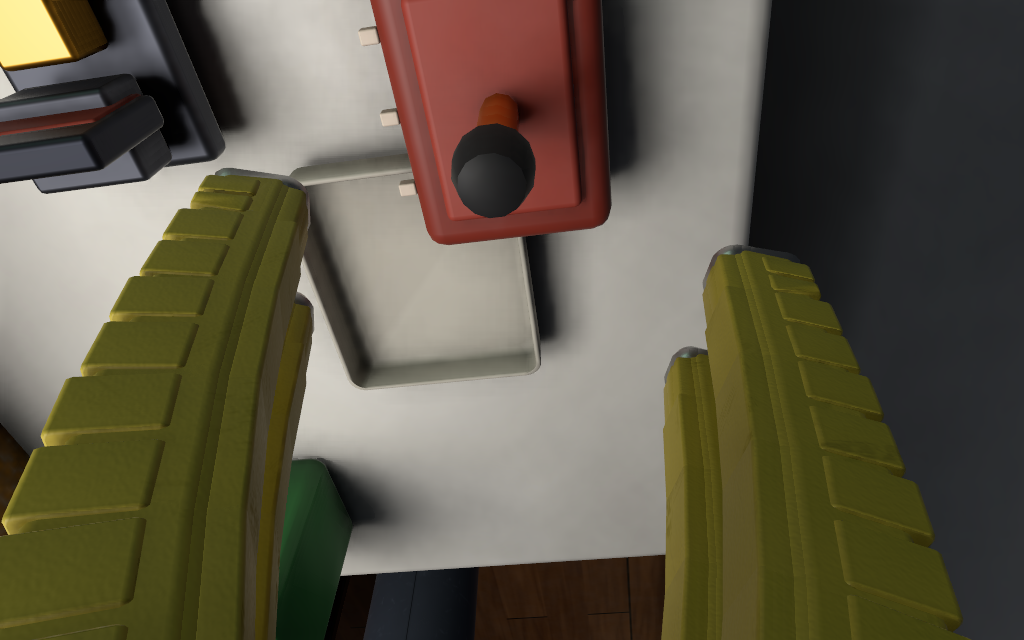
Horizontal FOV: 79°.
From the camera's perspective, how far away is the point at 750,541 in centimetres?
7.8

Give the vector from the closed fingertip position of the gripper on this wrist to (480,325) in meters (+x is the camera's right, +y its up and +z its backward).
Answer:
(-0.017, -0.008, -0.237)

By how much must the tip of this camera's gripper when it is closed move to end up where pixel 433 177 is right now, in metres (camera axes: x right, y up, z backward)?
(-0.033, 0.059, -0.130)

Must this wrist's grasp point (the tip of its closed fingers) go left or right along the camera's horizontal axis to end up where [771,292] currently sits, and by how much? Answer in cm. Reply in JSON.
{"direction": "right", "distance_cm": 5.4}

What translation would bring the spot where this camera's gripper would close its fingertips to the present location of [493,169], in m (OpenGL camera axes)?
(-0.004, 0.041, -0.043)

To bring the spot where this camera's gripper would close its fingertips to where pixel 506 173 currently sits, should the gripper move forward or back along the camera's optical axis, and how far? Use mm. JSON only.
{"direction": "forward", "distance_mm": 44}

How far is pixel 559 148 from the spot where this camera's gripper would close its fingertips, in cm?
13.5

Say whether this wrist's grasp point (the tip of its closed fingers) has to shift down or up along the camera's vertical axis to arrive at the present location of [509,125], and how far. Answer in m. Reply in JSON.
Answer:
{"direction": "up", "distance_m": 0.065}

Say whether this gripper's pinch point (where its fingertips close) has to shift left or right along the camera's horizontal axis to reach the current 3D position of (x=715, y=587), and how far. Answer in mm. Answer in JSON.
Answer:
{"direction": "right", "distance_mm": 36}

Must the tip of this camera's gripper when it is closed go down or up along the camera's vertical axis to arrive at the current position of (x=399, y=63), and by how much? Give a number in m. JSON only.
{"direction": "up", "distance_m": 0.098}

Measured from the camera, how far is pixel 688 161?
1.074ft

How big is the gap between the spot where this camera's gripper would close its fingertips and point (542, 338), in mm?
253

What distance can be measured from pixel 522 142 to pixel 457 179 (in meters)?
0.025

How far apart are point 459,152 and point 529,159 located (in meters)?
0.022

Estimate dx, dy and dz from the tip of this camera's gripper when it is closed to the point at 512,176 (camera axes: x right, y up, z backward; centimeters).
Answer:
(0.2, 4.0, -4.5)

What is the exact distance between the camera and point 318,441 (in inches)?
18.08

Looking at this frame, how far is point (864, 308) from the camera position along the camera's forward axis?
0.531 m

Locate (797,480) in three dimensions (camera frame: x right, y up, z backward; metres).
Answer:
(0.039, -0.022, -0.084)

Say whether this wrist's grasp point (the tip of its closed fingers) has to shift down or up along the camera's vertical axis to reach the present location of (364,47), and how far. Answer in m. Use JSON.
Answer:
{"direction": "up", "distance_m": 0.125}

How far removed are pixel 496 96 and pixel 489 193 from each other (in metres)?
0.072
